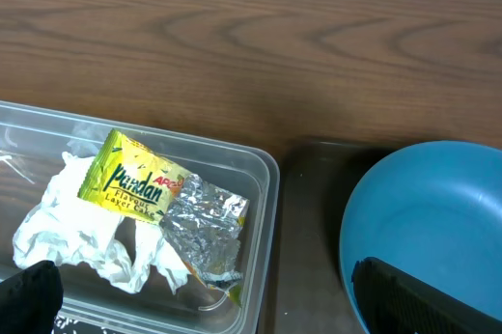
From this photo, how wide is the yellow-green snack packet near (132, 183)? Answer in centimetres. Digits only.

6.3

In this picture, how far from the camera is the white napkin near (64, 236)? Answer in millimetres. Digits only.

257

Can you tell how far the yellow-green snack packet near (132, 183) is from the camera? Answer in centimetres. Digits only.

24.1

